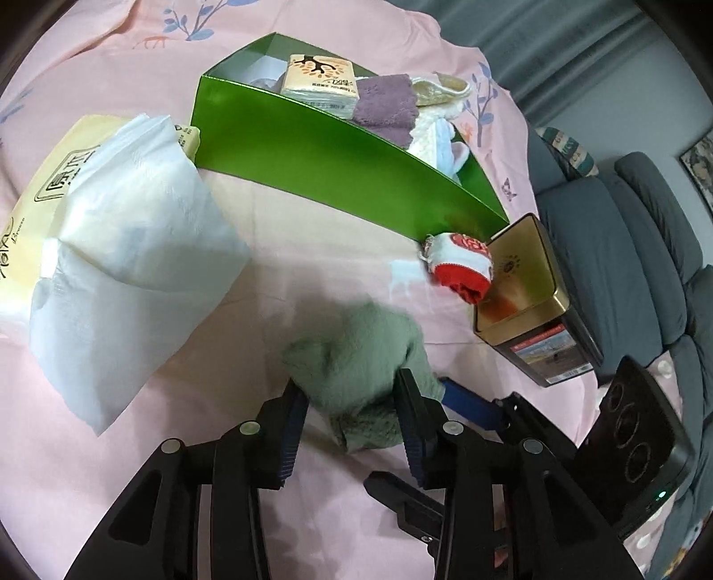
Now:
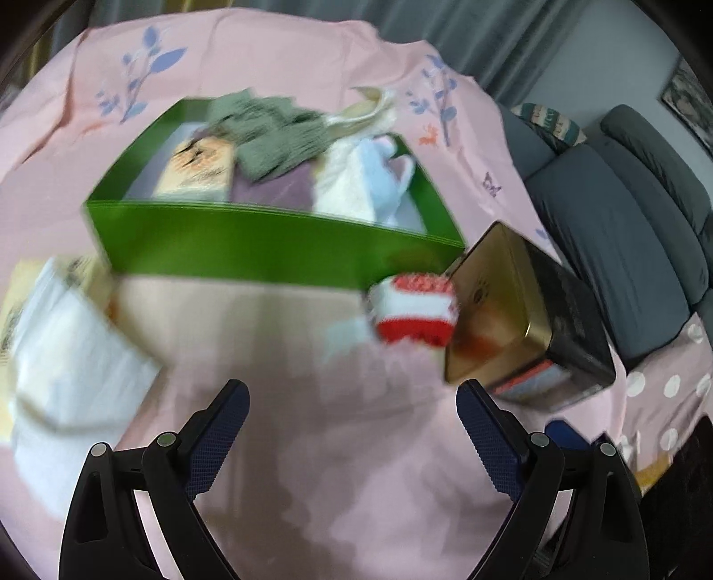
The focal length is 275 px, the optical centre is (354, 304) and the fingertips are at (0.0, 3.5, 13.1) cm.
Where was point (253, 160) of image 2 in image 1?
[367, 87]
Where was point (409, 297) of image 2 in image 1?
[463, 251]
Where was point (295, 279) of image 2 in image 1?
[366, 214]
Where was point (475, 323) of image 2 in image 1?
[502, 289]
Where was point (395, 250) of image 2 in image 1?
[453, 212]
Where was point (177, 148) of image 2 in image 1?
[292, 59]
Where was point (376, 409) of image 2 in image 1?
[428, 339]
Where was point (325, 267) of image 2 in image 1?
[400, 208]
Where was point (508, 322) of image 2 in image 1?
[527, 294]
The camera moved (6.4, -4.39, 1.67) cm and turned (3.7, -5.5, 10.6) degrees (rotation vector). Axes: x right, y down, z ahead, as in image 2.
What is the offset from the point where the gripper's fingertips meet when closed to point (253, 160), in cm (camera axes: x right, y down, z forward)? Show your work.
Match in image 1: (367, 87)
Lens distortion: too large to triangulate
Estimated depth ~ 15.1 cm
Right of the camera ~ -6.5 cm
Down from the camera ~ -9.3 cm
From the fingertips = (right, down, depth) - fingertips = (-6.5, -9.3, 15.1) - (0.0, 3.5, 13.1) = (-6.5, -12.8, 2.0) cm
Between the fingers? no
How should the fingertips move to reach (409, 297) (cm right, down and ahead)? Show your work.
Match in image 1: (463, 251)
Lens distortion: too large to triangulate
Estimated depth ~ 19.1 cm
Right of the camera = (x - centre x) * depth / focal length = (409 - 354) * 19.1 / 275 = 3.8 cm
Down from the camera = (y - centre y) * depth / focal length = (297 - 304) * 19.1 / 275 = -0.5 cm
From the fingertips = (right, down, depth) - fingertips = (3.8, -0.5, 19.1) - (0.0, 3.5, 13.1) = (3.8, -4.0, 6.0) cm
Between the fingers? no
